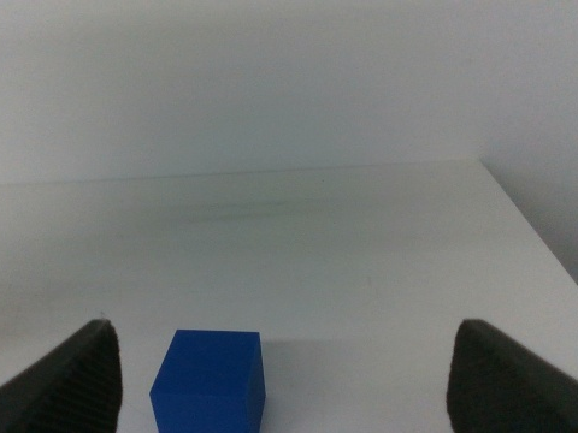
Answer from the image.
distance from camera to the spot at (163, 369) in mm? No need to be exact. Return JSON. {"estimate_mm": 289}
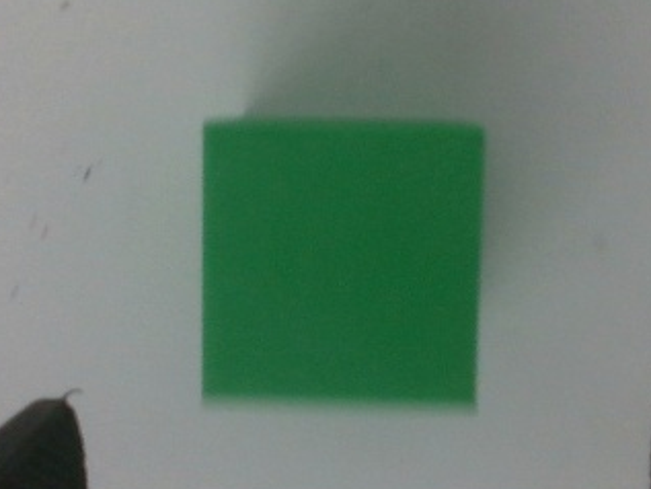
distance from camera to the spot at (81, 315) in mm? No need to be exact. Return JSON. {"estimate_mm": 215}
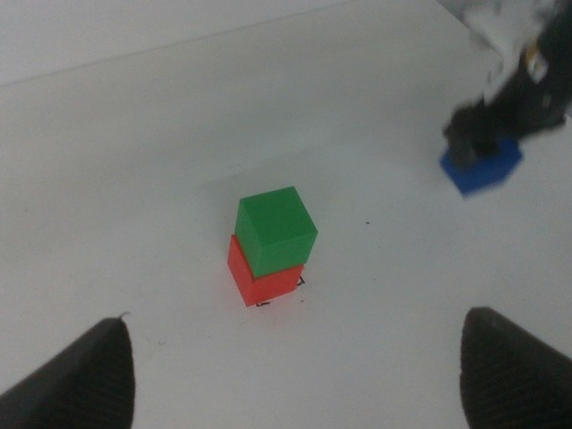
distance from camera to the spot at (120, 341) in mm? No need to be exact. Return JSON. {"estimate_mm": 109}
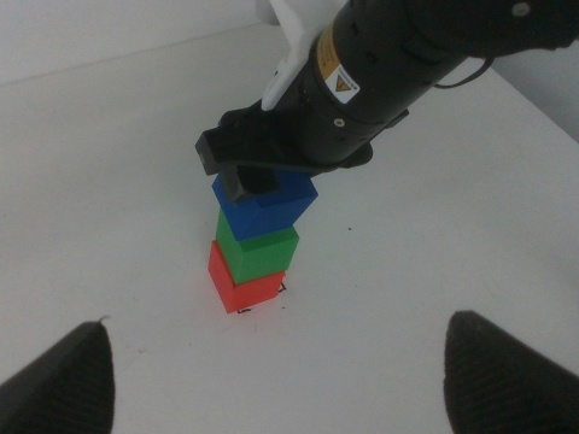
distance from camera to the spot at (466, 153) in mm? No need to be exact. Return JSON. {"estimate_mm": 656}
